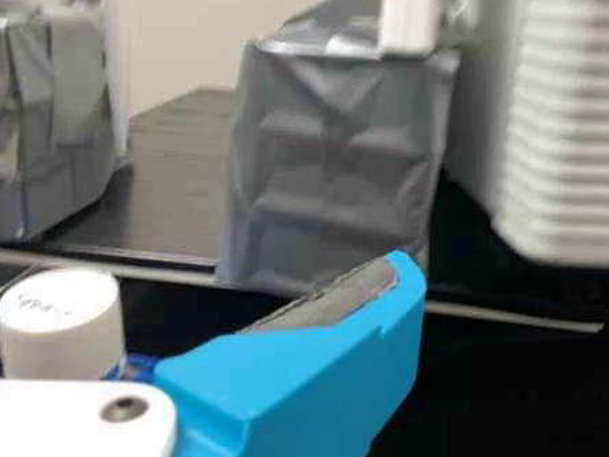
please estimate depth for the surface at (160, 26)
(in centimeters)
Answer:
89.6 centimeters
please estimate depth for the surface at (170, 249)
(in centimeters)
Answer:
32.0 centimeters
please estimate depth for the surface at (357, 161)
(in centimeters)
Answer:
24.2 centimeters
